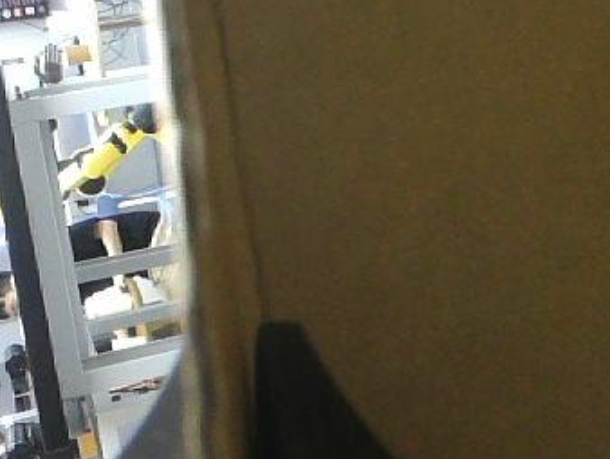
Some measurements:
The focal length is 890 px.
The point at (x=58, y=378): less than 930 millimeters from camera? Nope.
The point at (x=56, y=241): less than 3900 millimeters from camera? Yep.
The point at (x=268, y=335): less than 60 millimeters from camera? Nope.
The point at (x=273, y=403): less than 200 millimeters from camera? Yep.
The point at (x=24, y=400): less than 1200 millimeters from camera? Nope.
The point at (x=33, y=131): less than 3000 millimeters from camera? Yep.
